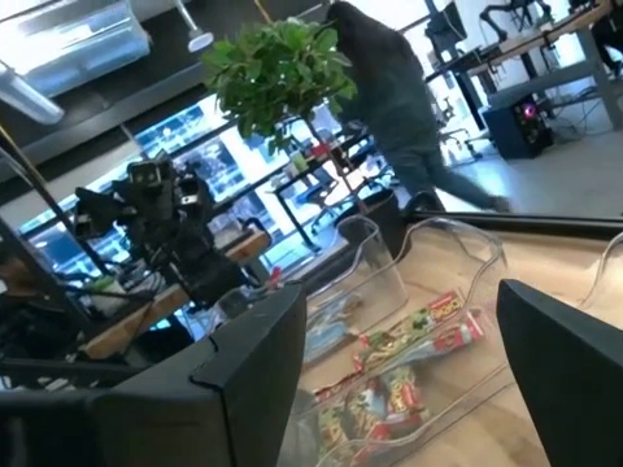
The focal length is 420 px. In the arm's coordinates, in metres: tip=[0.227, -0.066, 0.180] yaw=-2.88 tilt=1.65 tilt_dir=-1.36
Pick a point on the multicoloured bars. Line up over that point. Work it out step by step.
Multicoloured bars: at (406, 340)
Going straight down, the gripper lands: below the image
Offset right in the image: about -0.068 m
Offset up in the image: about 0.282 m
Image right, in the arm's axes = (cos(yaw), sin(yaw)) = (cos(-2.88), sin(-2.88)) = (-0.966, -0.259)
Image up, in the arm's axes = (-sin(yaw), cos(yaw)) = (0.259, -0.966)
Move = offset right * image right + offset up * image up = -0.068 * (-0.966, -0.259) + 0.282 * (0.259, -0.966) = (0.139, -0.255) m
Target = tip + move = (0.227, -0.066) + (0.139, -0.255) = (0.366, -0.321) m
Distance to move = sqrt(0.139^2 + (-0.255)^2) = 0.290 m
Lined up before moving (within 0.02 m)? 0.290 >= 0.02, so no
